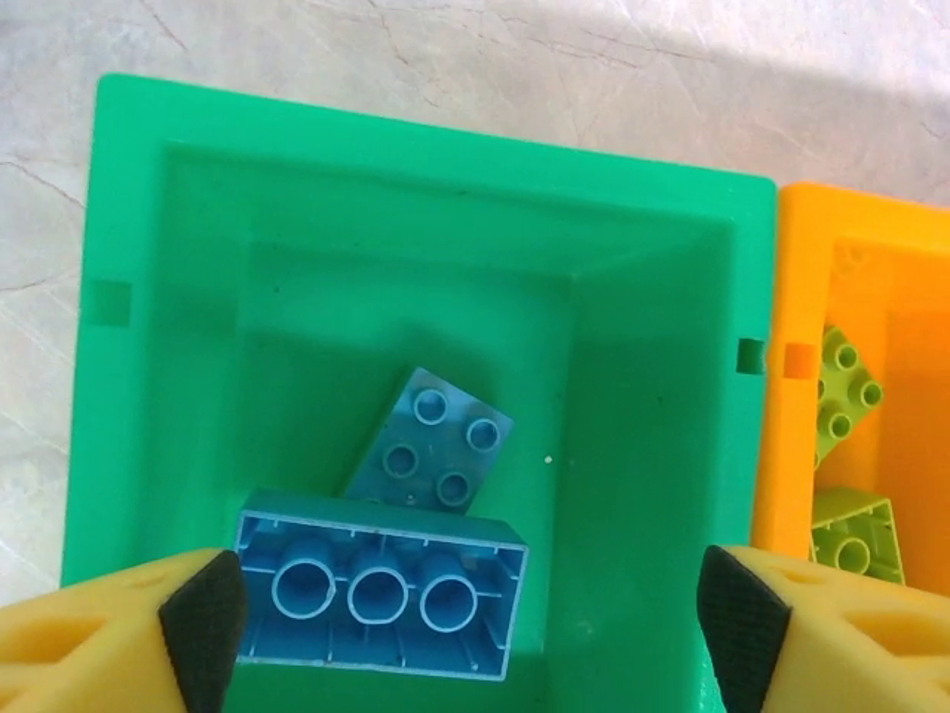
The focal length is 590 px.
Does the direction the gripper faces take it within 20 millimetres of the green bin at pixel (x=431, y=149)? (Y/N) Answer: N
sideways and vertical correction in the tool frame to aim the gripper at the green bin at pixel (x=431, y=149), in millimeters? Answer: 7 millimetres to the left, 61 millimetres up
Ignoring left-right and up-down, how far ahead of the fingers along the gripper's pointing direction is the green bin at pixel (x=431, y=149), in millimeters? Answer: 36 millimetres
